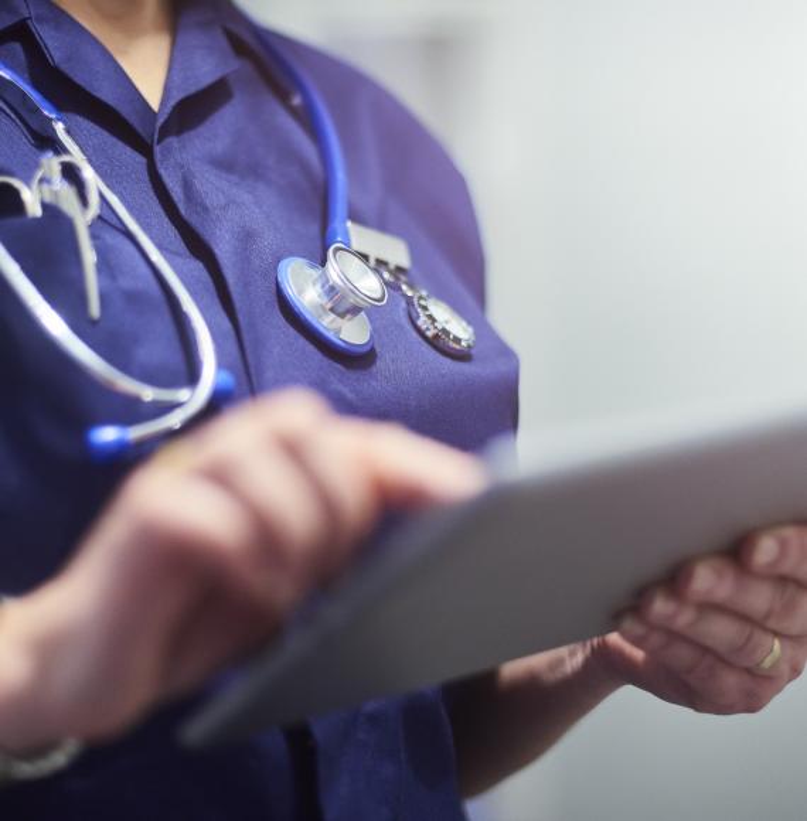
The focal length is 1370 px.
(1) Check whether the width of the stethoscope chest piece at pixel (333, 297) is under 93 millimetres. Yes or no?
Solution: yes
